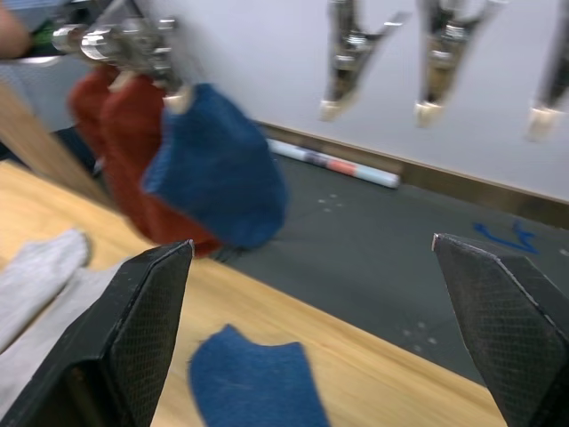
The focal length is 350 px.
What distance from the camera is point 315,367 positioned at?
0.282 m

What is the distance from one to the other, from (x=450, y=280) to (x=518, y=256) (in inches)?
0.85

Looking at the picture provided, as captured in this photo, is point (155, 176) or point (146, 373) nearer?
point (146, 373)

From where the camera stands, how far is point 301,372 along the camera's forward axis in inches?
11.05

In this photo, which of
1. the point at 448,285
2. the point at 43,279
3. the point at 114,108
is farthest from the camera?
the point at 43,279

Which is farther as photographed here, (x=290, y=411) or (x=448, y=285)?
(x=290, y=411)

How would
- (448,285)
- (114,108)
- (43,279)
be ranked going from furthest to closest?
(43,279) > (114,108) > (448,285)

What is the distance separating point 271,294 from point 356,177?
3.302 feet

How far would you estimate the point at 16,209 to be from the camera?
44.8cm

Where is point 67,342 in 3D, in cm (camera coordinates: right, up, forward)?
(-3.8, -2.3, 6.1)

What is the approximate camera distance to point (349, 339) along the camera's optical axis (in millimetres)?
292

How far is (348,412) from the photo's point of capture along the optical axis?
26.0 centimetres

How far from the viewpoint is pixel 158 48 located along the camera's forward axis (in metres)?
0.192

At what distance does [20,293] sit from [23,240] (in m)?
0.084

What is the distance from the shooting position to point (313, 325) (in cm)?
30.2

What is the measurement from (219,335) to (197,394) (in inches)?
1.92

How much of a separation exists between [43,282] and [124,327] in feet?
1.227

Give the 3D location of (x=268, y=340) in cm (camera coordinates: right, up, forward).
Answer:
(-1.4, -11.0, 29.8)

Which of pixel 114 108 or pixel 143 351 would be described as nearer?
pixel 143 351

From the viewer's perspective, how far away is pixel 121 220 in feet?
1.334

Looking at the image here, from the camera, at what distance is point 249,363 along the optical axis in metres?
0.290

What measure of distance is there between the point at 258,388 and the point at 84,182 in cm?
43.3

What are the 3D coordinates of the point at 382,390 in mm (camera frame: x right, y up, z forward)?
(76, -138, 267)
